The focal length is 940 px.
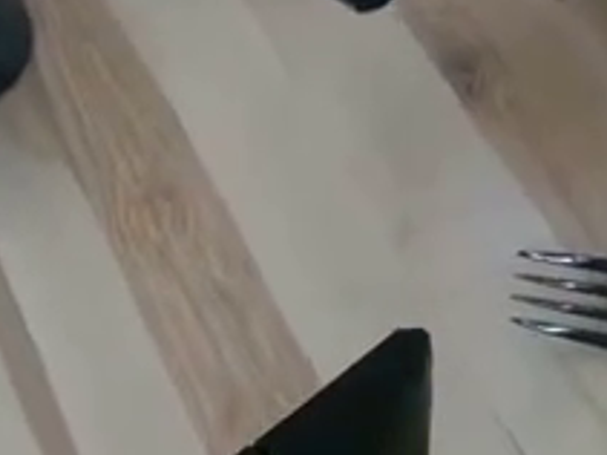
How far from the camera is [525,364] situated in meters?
0.267

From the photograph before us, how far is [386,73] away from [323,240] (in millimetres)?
60

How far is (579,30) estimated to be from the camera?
28.3 centimetres

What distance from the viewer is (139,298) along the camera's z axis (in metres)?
0.343

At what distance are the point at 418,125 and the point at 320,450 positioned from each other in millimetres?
236

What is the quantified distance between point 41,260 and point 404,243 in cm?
14.7

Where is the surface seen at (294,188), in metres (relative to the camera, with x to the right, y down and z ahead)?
(-0.001, -0.013, 0.322)

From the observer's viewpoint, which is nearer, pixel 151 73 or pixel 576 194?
pixel 576 194

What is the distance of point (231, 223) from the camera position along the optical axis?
331 millimetres

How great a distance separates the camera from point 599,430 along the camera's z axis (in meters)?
0.252

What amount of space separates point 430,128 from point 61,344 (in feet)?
0.509

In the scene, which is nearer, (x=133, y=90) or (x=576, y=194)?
(x=576, y=194)

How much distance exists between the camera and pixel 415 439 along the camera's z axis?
0.091 meters

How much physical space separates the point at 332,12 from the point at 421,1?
0.034 metres

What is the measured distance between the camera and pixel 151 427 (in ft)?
1.073

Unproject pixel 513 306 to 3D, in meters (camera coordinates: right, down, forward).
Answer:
(0.063, 0.023, 0.273)

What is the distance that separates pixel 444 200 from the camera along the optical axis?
0.293m

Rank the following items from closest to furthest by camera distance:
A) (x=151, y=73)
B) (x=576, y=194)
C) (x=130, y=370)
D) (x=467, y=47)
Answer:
1. (x=576, y=194)
2. (x=467, y=47)
3. (x=130, y=370)
4. (x=151, y=73)

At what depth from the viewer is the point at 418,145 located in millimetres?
302

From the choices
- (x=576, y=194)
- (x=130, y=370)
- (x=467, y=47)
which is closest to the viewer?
(x=576, y=194)

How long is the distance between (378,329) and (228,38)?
127mm

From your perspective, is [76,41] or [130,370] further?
[76,41]

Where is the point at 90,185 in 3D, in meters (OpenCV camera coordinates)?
(-0.077, -0.016, 0.367)
